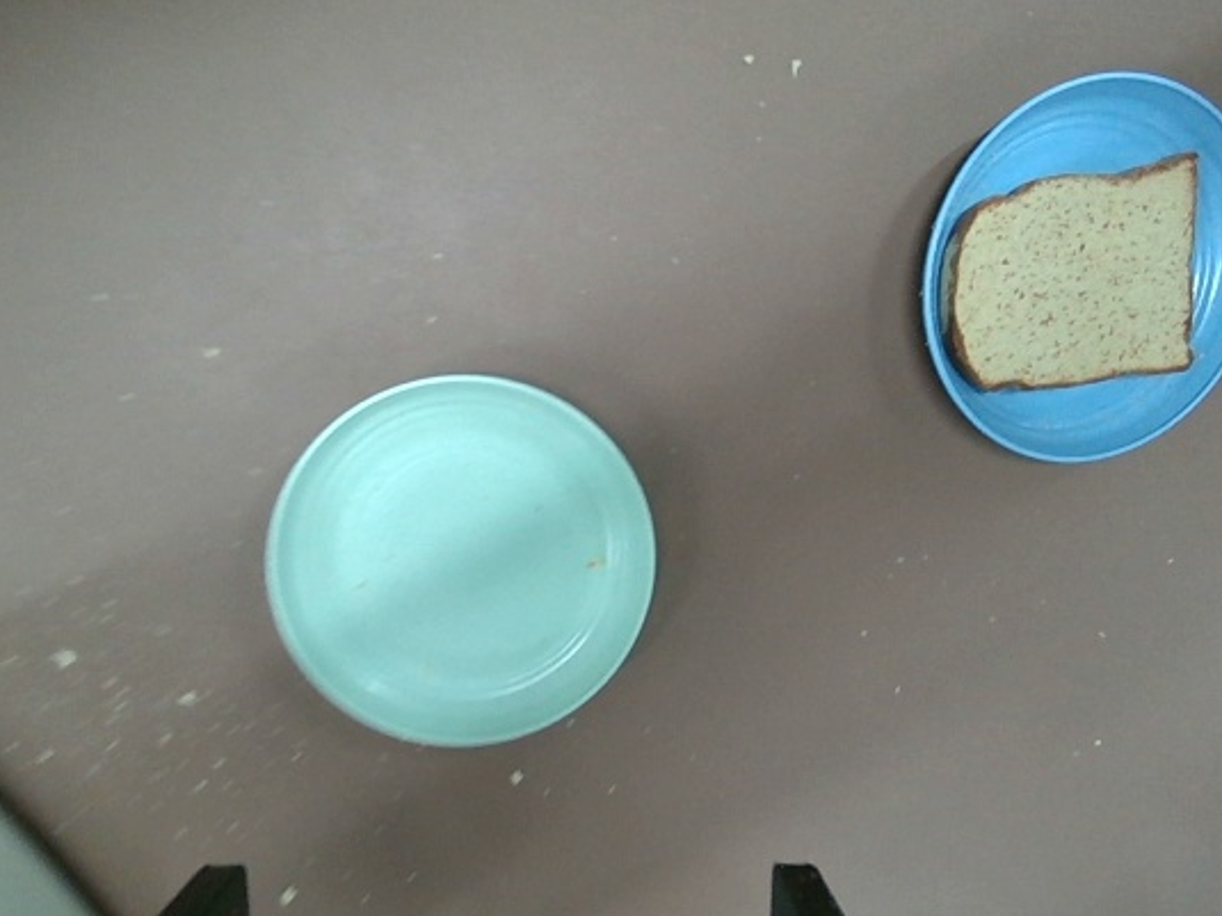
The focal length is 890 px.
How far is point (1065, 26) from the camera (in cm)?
45.2
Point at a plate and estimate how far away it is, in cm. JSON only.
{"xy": [1102, 122], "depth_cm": 45.8}
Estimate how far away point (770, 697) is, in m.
0.525
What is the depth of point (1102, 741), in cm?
56.5
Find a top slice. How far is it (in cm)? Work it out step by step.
Position in the image: (1067, 277)
Opposite edges: (1063, 177), (1091, 381)
Size in the image = sqrt((1091 - 1063)**2 + (381 - 177)**2) = 206 px
Physical size ~ 10.6 cm
Depth = focal length * physical size / size in the image = 890 * 10.6 / 206 = 45.8 cm
